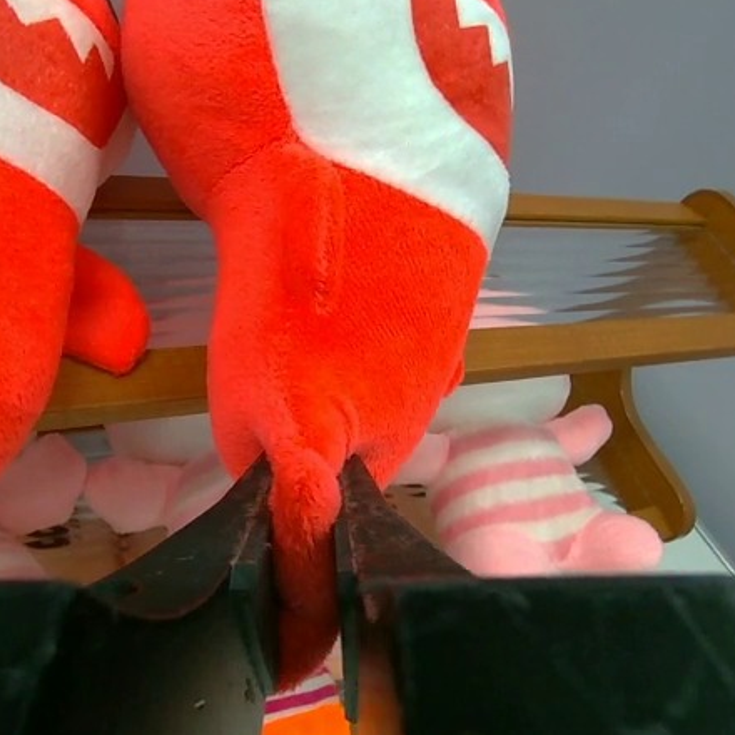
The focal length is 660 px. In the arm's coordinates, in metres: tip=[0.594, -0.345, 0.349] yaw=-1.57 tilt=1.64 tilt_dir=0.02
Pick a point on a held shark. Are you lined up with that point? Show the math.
Held shark: at (333, 234)
Going straight down, the gripper lands at: (311, 463)
Gap right in the image ≈ -0.007 m (measured in the arm's xy plane; from this camera angle, the point appears right of the landing spot)
Gap up in the image ≈ 0.031 m
Image right, in the arm's axes = (cos(yaw), sin(yaw)) = (cos(-1.57), sin(-1.57)) = (0.001, -1.000)
Image up, in the arm's axes = (-sin(yaw), cos(yaw)) = (1.000, 0.001)
Move = gap right × image right + gap up × image up = -0.007 × (0.001, -1.000) + 0.031 × (1.000, 0.001) = (0.031, 0.007) m
Goal = tip + move = (0.594, -0.345) + (0.031, 0.007) = (0.625, -0.338) m
Distance to move = √(0.031² + 0.007²) = 0.032 m
Lined up (within 0.02 m)? 0.032 ≥ 0.02, so no
